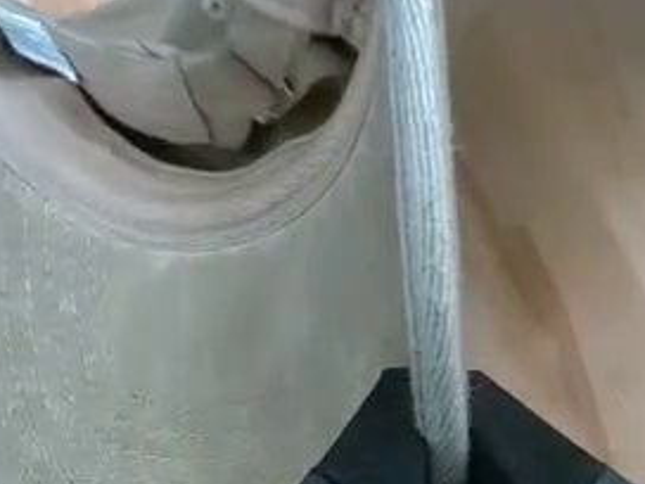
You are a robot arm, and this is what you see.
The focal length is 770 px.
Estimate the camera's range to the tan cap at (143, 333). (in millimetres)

About 187 mm

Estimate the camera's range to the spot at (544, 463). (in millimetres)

About 73 mm

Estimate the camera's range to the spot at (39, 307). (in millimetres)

About 191 mm

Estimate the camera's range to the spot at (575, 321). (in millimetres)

About 212 mm

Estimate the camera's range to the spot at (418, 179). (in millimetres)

About 89 mm

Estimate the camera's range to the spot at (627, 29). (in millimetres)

About 225 mm

